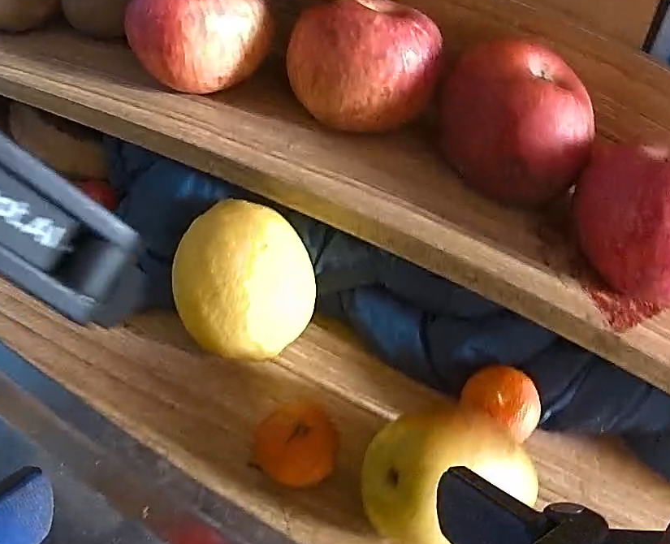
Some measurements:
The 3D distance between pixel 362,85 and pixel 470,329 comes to 0.11 m.
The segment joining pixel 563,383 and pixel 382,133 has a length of 0.13 m.
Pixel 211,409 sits 0.23 m from the camera.
